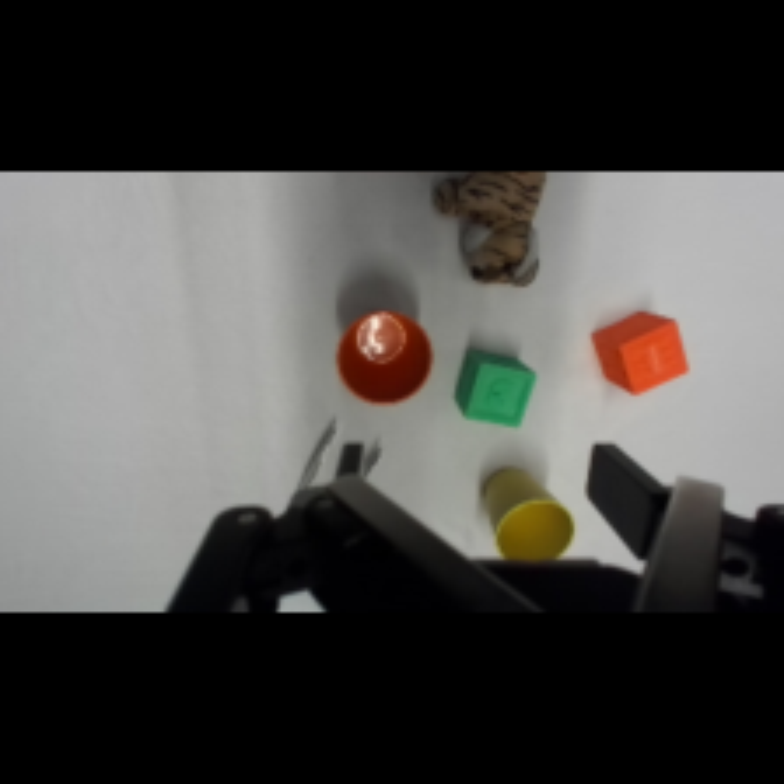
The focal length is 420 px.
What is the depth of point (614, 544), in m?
0.524
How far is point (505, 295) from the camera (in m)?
0.418
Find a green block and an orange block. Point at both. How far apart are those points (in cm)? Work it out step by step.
Green block: at (491, 386), depth ≈ 39.6 cm
Orange block: at (642, 351), depth ≈ 39.3 cm
Difference across the image ≈ 14.3 cm
Depth difference = 39.6 - 39.3 = 0.3 cm
Straight-line distance = sqrt(difference across the image^2 + depth difference^2) = sqrt(14.3^2 + 0.3^2) = 14.3 cm
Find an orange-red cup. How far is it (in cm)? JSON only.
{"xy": [386, 358], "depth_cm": 42.1}
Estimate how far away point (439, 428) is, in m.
0.460
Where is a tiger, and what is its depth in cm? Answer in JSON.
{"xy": [502, 201], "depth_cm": 34.3}
